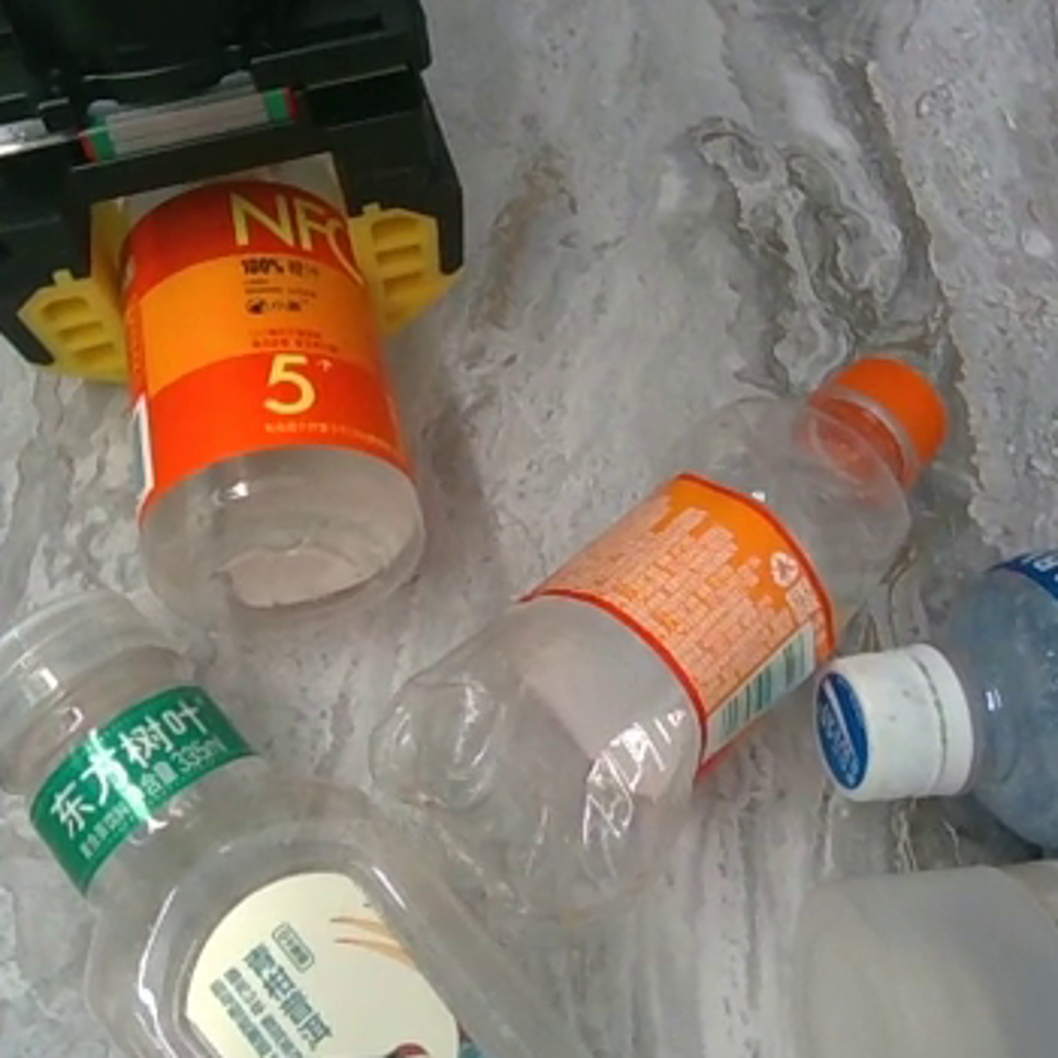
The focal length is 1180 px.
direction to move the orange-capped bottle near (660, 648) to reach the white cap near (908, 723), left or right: right
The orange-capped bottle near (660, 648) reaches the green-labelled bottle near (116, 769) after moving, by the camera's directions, 9.8 centimeters to the left, 2.1 centimeters down and 0.7 centimeters back.
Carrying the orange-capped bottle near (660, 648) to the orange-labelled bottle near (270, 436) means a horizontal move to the left in the frame.
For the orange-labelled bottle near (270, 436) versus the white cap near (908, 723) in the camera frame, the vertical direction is up.
